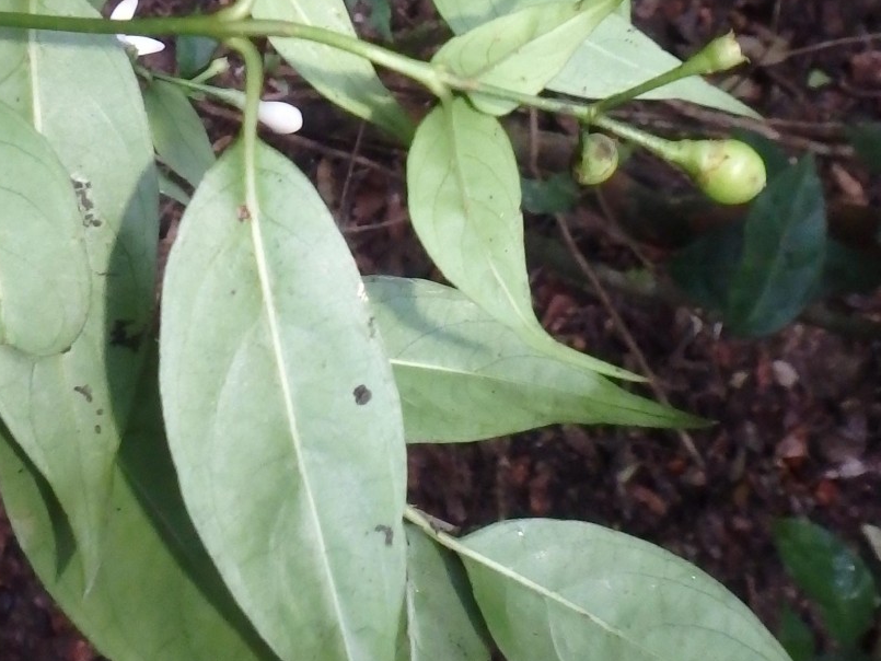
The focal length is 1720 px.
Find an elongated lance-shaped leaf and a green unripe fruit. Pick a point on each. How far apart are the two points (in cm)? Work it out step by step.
Elongated lance-shaped leaf: at (292, 448), depth ≈ 23.1 cm
Green unripe fruit: at (723, 169), depth ≈ 22.4 cm
Difference in the image plane ≈ 6.7 cm
Depth difference = 23.1 - 22.4 = 0.7 cm
Total distance = √(difference in the image plane² + depth difference²) = √(6.7² + 0.7²) = 6.7 cm
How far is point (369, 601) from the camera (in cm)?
23.0
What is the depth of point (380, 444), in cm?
23.2
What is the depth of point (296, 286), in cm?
23.4
